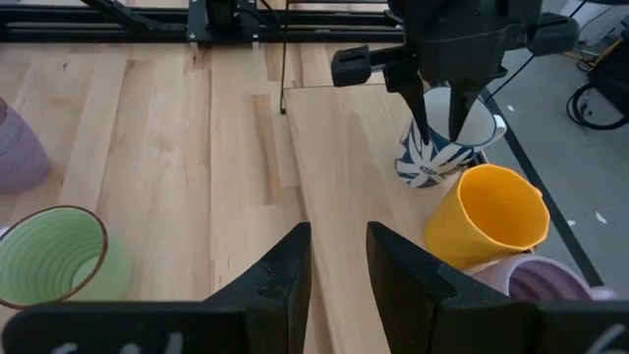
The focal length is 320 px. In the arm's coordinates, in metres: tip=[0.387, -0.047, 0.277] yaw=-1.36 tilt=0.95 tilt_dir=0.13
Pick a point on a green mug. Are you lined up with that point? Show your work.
Green mug: at (64, 261)
Where the gripper would land if lowered straight down: (292, 342)
Gap right in the image ≈ -0.239 m
Gap up in the image ≈ 0.064 m
Image right, in the arm's axes = (cos(yaw), sin(yaw)) = (cos(-1.36), sin(-1.36)) = (0.209, -0.978)
Image up, in the arm's axes = (-sin(yaw), cos(yaw)) = (0.978, 0.209)
Move = gap right × image right + gap up × image up = -0.239 × (0.209, -0.978) + 0.064 × (0.978, 0.209) = (0.013, 0.247) m
New position = tip + move = (0.387, -0.047) + (0.013, 0.247) = (0.400, 0.200) m
Length of the move = √(0.013² + 0.247²) = 0.247 m
Lined up (within 0.02 m)? 0.247 ≥ 0.02, so no
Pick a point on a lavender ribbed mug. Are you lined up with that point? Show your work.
Lavender ribbed mug: at (529, 276)
Where the gripper would land if lowered straight down: (292, 342)
Gap right in the image ≈ 0.202 m
Gap up in the image ≈ 0.041 m
Image right, in the arm's axes = (cos(yaw), sin(yaw)) = (cos(-1.36), sin(-1.36)) = (0.209, -0.978)
Image up, in the arm's axes = (-sin(yaw), cos(yaw)) = (0.978, 0.209)
Move = gap right × image right + gap up × image up = 0.202 × (0.209, -0.978) + 0.041 × (0.978, 0.209) = (0.082, -0.189) m
New position = tip + move = (0.387, -0.047) + (0.082, -0.189) = (0.469, -0.236) m
Length of the move = √(0.082² + (-0.189)²) = 0.206 m
Lined up (within 0.02 m)? 0.206 ≥ 0.02, so no
